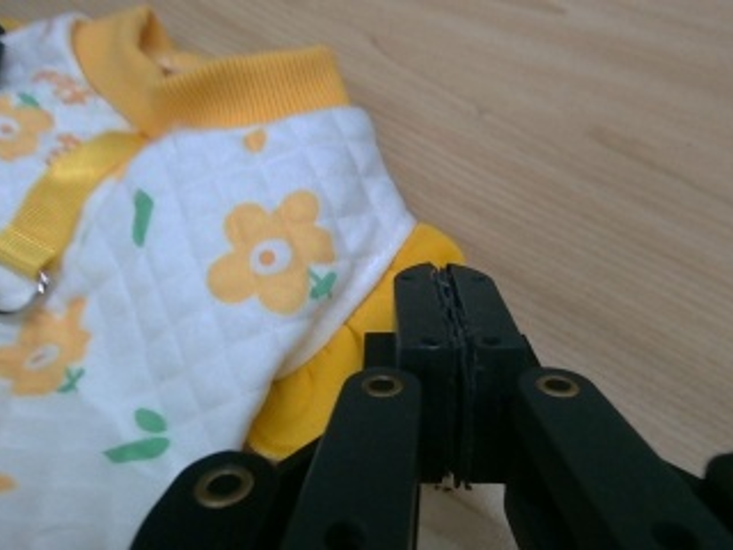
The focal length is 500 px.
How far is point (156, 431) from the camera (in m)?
0.104
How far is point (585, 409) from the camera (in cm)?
6.6
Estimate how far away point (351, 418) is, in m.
0.065
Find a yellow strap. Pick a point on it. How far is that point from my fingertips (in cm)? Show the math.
Where the fingertips would meet: at (434, 312), depth ≈ 11.2 cm
Yellow strap: at (26, 246), depth ≈ 13.1 cm
Ahead = object depth - fingertip depth = 13.1 - 11.2 = 1.9 cm
Right of the fingertips ≈ -10.7 cm
Down from the fingertips ≈ -1.6 cm
Distance = √(ahead² + right² + down²) = √(1.9² + (-10.7)² + (-1.6)²) = 11.0 cm
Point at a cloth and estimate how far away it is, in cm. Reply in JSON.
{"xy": [225, 269], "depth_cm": 11.3}
